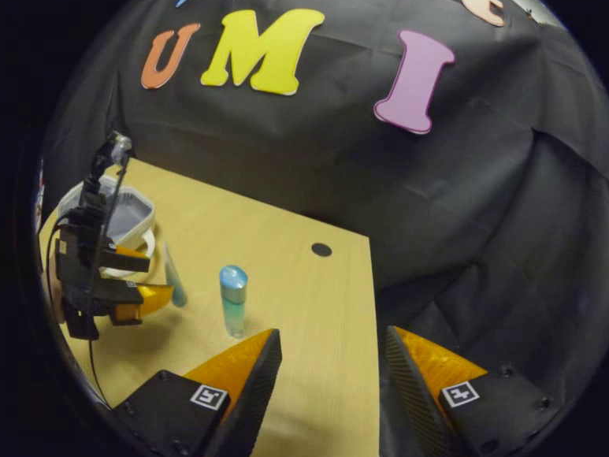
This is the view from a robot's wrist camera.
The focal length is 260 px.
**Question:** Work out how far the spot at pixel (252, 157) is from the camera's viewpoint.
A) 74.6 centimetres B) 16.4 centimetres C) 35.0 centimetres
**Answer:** A

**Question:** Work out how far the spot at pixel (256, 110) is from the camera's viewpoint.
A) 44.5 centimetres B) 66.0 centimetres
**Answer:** B

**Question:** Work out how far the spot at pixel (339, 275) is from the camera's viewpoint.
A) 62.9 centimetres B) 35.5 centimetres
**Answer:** A

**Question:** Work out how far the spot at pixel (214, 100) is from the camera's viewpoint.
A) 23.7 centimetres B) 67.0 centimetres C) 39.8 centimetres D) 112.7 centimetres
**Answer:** B

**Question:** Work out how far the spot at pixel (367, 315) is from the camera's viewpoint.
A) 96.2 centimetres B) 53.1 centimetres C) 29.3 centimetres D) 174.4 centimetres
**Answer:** B

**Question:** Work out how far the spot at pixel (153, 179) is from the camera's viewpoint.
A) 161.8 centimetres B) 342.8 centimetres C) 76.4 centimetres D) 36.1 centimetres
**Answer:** C

